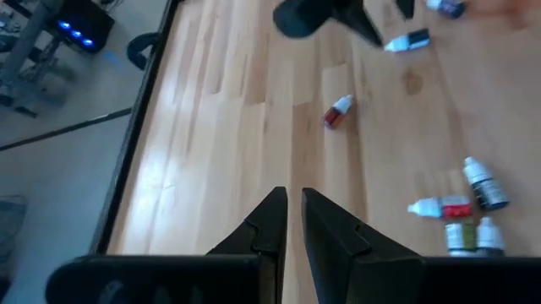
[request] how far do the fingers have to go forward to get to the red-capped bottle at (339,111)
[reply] Approximately 22.6 centimeters.
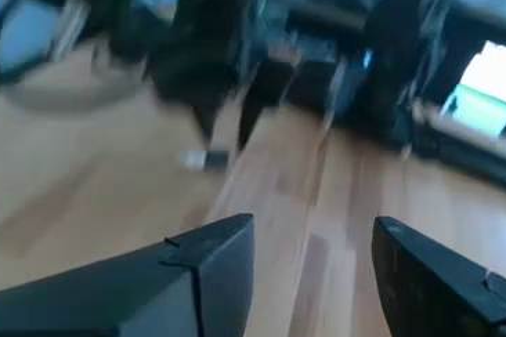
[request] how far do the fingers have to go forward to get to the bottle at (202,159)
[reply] Approximately 30.4 centimeters.
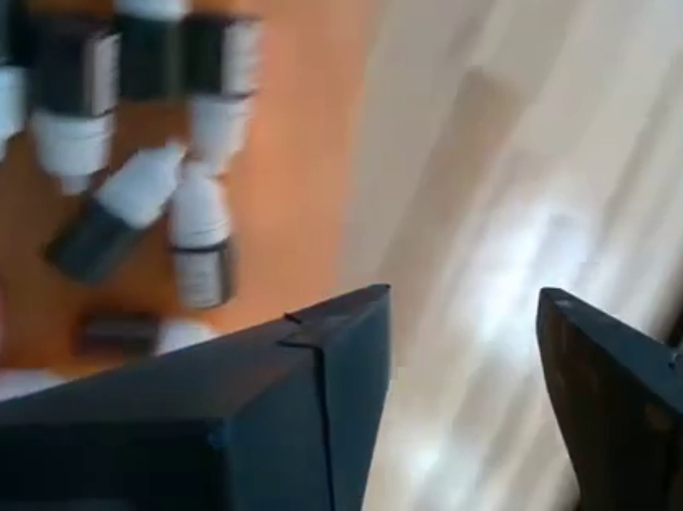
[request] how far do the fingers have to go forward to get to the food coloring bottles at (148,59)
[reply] Approximately 5.2 centimeters.
